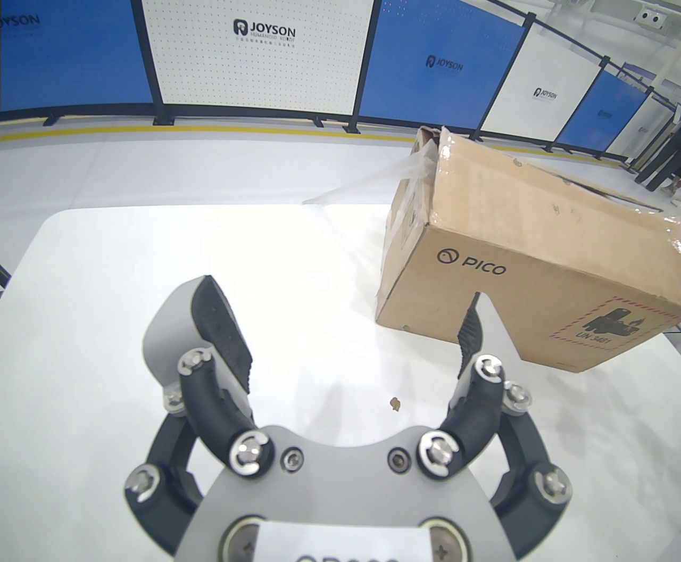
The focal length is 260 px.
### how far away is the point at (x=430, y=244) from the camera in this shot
0.196 m

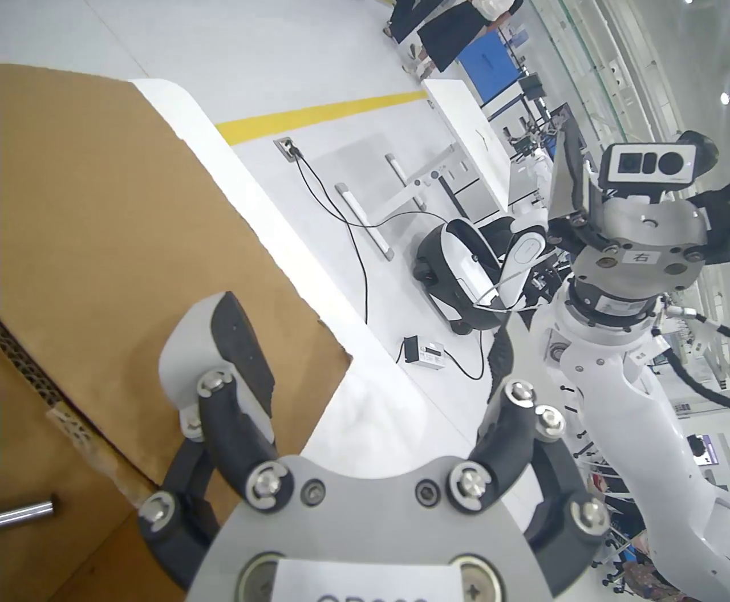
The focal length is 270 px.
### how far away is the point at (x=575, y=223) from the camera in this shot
0.155 m

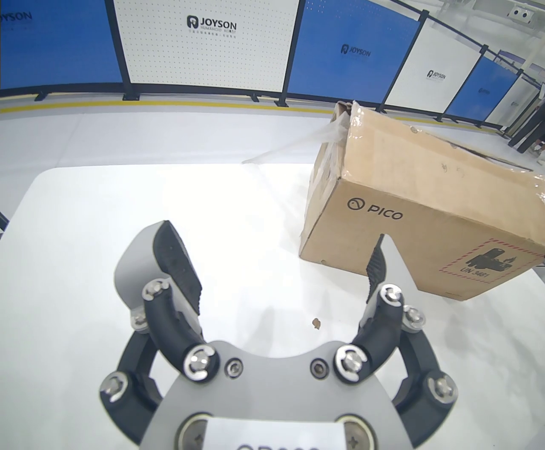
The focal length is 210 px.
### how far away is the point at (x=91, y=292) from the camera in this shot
0.243 m

